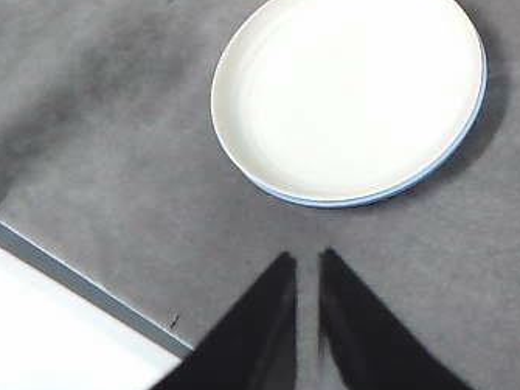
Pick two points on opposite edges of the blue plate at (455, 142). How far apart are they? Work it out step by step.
Physical span ≈ 19.8 cm
Edge pixels: (234, 164), (463, 11)
Span in pixels = √((463 − 234)² + (164 − 11)²) = 275 px
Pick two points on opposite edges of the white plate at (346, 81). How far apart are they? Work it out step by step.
Physical span ≈ 19.9 cm
Edge pixels: (238, 167), (460, 5)
Span in pixels = √((460 − 238)² + (167 − 5)²) = 275 px
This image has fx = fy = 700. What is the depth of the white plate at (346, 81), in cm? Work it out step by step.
Distance = focal length × physical span ÷ span in pixels = 700 × 19.9 ÷ 275 = 50.7 cm
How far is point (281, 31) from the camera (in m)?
0.583
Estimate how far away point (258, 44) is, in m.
0.582
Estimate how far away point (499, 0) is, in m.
0.538
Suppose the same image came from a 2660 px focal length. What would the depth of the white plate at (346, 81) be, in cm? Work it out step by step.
Distance = focal length × physical span ÷ span in pixels = 2660 × 19.9 ÷ 275 = 192.5 cm
